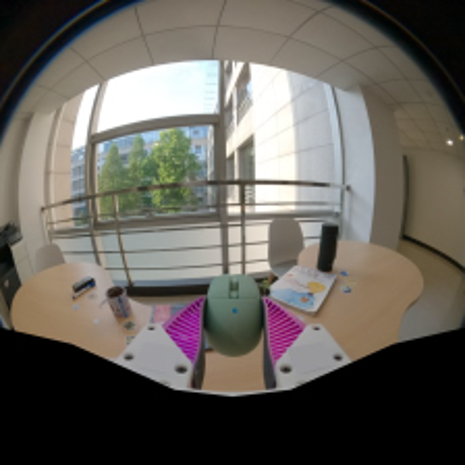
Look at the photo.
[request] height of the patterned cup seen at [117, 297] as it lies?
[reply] Approximately 8.0 cm.
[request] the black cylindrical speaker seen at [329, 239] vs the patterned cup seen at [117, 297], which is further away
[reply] The black cylindrical speaker.
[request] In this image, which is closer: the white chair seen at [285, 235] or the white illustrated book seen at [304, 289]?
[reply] The white illustrated book.
